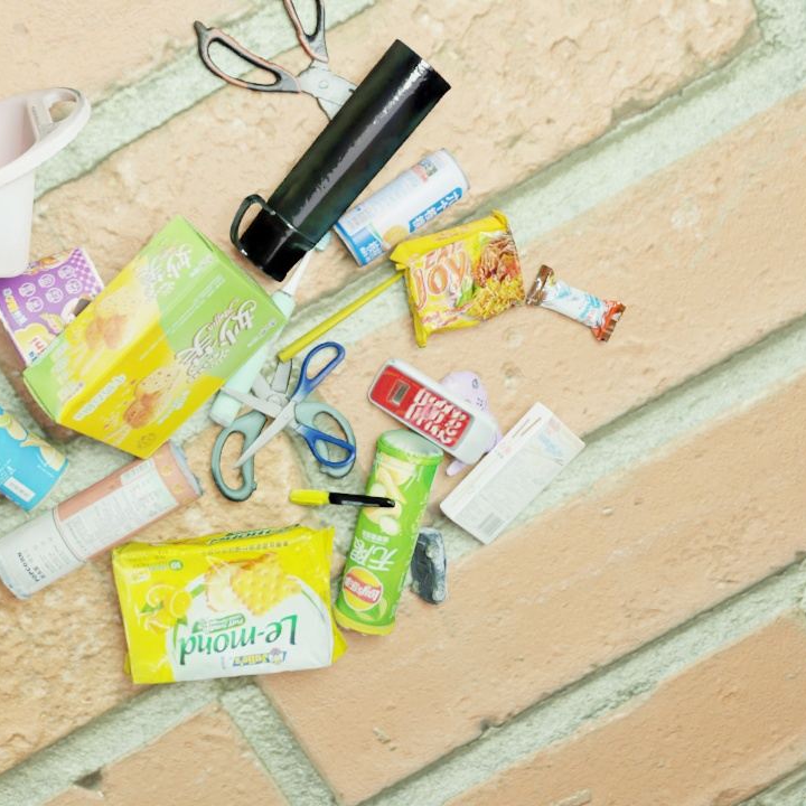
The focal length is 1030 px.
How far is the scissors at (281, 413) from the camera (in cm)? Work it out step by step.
Edges: (236, 460), (354, 460)
Actual size parallel to the image plane ≈ 12.1 cm
Size in pixels = 354 - 236 = 118 px
Depth = focal length × actual size / size in pixels = 1030 × 12.1 / 118 = 105.6 cm
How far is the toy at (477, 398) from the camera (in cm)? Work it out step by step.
Edges: (455, 371), (462, 469)
Actual size parallel to the image plane ≈ 10.6 cm
Size in pixels = √((462 - 455)² + (469 - 371)²) = 98 px
Depth = focal length × actual size / size in pixels = 1030 × 10.6 / 98 = 111.4 cm
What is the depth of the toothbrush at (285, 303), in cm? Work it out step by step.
Edges: (326, 234), (222, 426)
Actual size parallel to the image plane ≈ 22.0 cm
Size in pixels = √((326 - 222)² + (426 - 234)²) = 218 px
Depth = focal length × actual size / size in pixels = 1030 × 22.0 / 218 = 103.9 cm
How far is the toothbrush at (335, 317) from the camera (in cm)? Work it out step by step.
Edges: (278, 359), (401, 270)
Actual size parallel to the image plane ≈ 15.5 cm
Size in pixels = √((401 - 278)² + (359 - 270)²) = 152 px
Depth = focal length × actual size / size in pixels = 1030 × 15.5 / 152 = 105.0 cm
